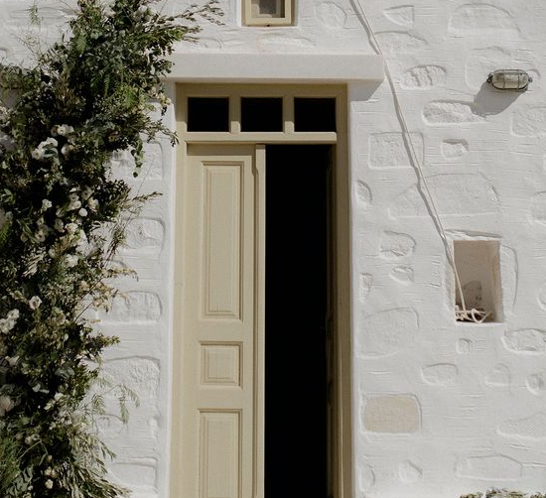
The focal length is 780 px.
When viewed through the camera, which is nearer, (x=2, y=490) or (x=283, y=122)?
(x=2, y=490)

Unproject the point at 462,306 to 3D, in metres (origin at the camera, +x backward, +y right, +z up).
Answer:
(-4.55, 1.10, -0.33)

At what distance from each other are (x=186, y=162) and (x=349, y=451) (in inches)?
75.1

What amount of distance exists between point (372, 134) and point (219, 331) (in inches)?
57.2

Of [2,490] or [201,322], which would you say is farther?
[201,322]

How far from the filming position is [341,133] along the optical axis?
181 inches

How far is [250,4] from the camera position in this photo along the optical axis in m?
4.69

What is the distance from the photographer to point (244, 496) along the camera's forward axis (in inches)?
172

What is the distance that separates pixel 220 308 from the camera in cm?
449

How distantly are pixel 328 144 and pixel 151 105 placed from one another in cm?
112

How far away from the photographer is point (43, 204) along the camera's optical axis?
3.94 meters

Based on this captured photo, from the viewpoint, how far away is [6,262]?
158 inches

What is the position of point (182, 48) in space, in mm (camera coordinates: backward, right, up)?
(-4537, -533, 1180)

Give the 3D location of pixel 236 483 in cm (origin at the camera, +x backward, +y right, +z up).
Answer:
(-438, -20, -132)

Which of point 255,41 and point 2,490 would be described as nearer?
point 2,490

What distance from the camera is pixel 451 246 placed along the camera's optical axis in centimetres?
445

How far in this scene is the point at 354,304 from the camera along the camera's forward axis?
14.5 ft

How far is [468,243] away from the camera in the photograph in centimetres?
457

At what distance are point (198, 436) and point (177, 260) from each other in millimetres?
1006

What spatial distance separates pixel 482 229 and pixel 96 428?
244 centimetres

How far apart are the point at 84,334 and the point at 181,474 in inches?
38.2
